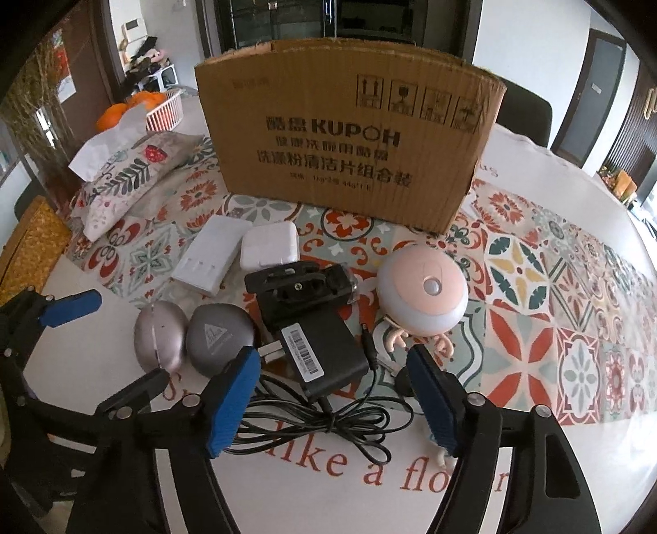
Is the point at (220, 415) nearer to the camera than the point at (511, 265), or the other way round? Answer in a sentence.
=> From the camera's viewpoint, the closer of the point at (511, 265) and the point at (220, 415) is the point at (220, 415).
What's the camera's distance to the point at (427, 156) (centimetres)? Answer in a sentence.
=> From the viewpoint of this photo, the point at (427, 156) is 15.4 centimeters away.
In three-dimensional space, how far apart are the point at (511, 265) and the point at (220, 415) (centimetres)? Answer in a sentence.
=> As the crow flies, the point at (511, 265) to the point at (220, 415) is 25.9 centimeters.
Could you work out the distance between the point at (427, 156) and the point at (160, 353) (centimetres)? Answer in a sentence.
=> The point at (427, 156) and the point at (160, 353) sit about 23.1 centimeters from each other.
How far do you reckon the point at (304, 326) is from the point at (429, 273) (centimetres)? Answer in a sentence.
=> Between the point at (304, 326) and the point at (429, 273), the distance is 8.8 centimeters.
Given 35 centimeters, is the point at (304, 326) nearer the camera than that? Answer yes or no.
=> Yes.
